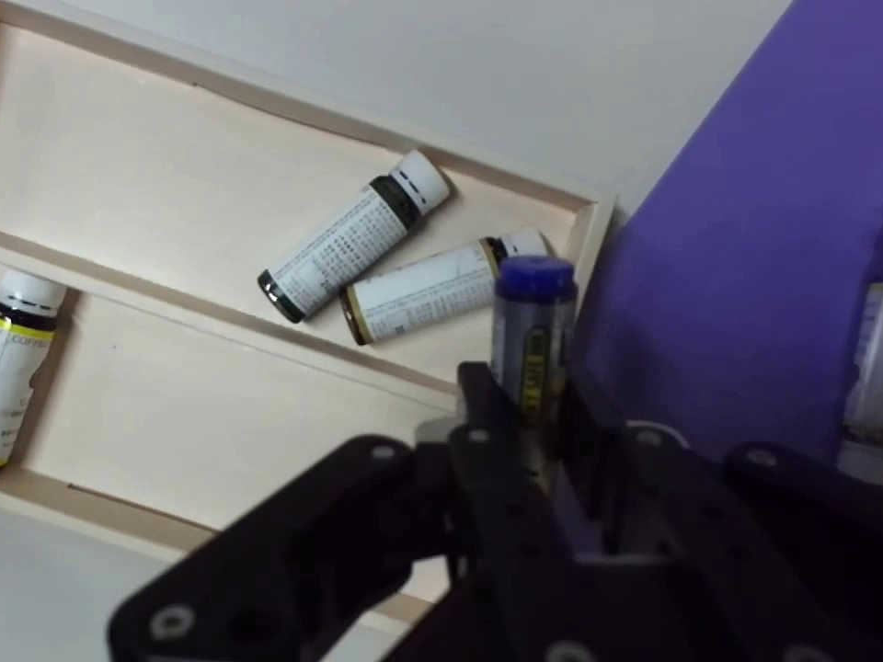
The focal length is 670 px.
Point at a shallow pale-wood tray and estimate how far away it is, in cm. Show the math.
Pixel: (69, 153)
Endpoints: (93, 532), (251, 72)
Apparent span = sqrt((251 - 93)**2 + (532 - 72)**2) = 486 px
Actual span ~ 18.2 cm
Depth = focal length * actual span / apparent span = 670 * 18.2 / 486 = 25.1 cm
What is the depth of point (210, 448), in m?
0.27
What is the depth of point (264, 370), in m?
0.27
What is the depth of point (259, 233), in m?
0.27
